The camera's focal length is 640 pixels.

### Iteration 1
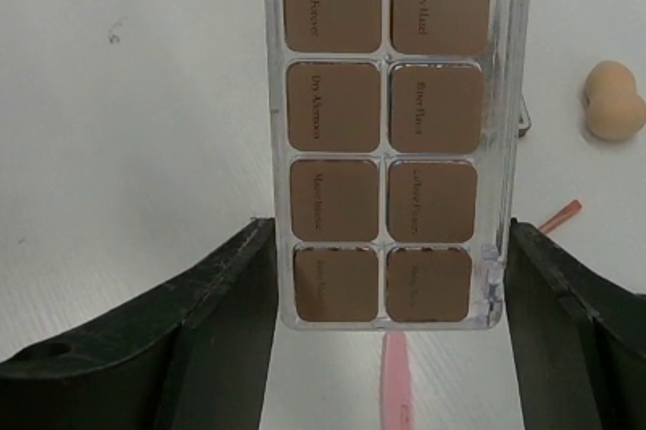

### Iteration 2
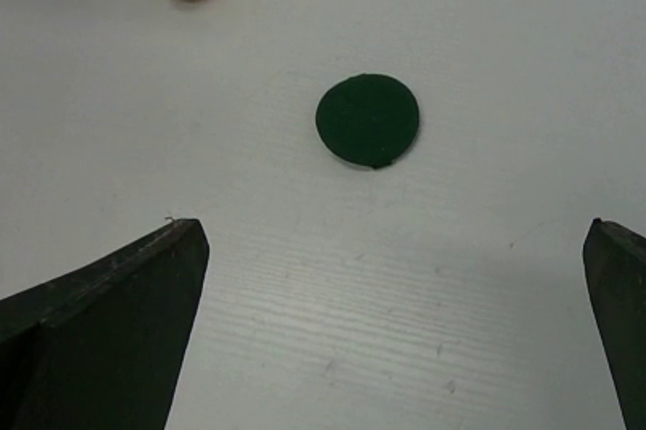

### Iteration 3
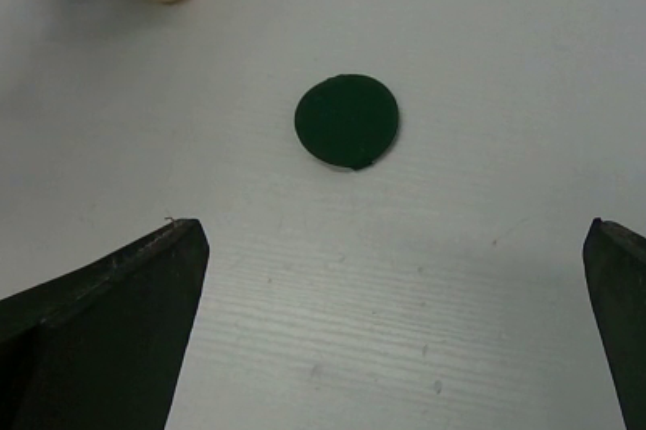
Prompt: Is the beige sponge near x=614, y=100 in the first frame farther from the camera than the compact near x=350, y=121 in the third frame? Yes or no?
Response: yes

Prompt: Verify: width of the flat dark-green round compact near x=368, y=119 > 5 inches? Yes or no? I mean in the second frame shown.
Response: no

